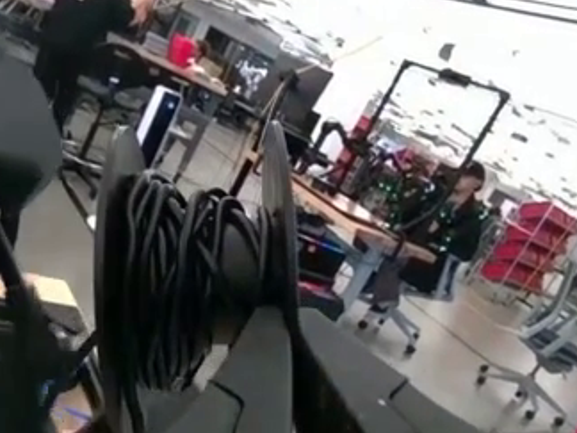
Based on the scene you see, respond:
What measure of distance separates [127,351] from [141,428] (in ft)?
0.05

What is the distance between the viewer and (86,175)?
3727 millimetres

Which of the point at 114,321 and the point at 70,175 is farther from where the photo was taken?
the point at 70,175

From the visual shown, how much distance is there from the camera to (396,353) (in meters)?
3.71

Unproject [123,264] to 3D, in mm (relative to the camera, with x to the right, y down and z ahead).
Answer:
(-32, 9, 108)

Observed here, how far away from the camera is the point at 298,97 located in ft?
12.77

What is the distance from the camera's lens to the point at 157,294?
0.356 feet

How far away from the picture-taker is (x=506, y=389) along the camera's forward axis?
13.543 ft

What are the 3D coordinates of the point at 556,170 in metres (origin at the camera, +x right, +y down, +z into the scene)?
(2.139, -0.367, 4.876)

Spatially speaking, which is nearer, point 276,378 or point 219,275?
point 276,378

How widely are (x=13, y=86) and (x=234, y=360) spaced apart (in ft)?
0.42

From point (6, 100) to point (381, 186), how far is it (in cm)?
350.8

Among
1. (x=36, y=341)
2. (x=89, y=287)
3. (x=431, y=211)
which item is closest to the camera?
(x=36, y=341)

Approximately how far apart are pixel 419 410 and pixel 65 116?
158.52 inches

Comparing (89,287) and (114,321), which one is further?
(89,287)

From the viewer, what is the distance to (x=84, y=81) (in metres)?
3.69

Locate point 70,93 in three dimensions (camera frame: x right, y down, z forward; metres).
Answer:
(-1.445, -0.811, 3.697)

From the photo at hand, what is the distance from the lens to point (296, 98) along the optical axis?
3.89 meters

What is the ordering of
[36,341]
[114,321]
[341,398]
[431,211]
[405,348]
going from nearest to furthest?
[341,398] < [114,321] < [36,341] < [431,211] < [405,348]

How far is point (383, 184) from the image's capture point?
360.5 centimetres

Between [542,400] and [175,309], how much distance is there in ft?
14.45

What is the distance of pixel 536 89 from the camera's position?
4.86m

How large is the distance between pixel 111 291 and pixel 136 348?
12 millimetres
